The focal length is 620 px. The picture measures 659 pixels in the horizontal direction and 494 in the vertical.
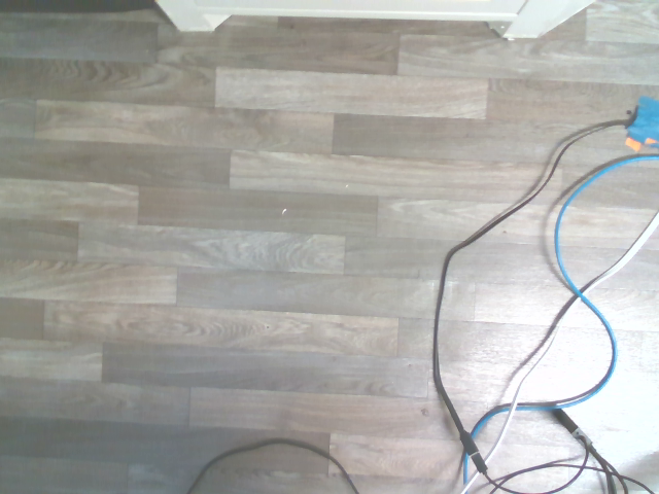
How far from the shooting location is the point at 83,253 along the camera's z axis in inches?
41.74

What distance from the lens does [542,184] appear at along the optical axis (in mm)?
1034

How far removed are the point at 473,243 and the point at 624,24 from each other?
1.406ft

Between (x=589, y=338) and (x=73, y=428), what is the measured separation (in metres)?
0.882

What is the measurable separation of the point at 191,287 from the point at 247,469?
1.068 ft

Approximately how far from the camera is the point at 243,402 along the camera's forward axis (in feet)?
3.488

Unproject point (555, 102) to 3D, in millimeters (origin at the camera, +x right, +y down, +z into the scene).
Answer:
(370, -240, 1029)

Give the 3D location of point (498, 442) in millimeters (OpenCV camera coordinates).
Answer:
(279, 318, 1034)

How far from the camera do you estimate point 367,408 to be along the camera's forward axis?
3.464ft

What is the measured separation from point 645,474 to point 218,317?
2.503 ft

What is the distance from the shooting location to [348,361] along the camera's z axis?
41.46 inches

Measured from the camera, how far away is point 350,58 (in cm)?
103.5

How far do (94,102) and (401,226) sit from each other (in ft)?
1.815

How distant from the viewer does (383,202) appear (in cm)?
104.2

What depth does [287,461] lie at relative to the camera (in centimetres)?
106.6

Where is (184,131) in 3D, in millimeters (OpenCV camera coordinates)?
(-242, -197, 1047)

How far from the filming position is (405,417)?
1054 mm

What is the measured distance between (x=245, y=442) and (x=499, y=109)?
0.702 meters
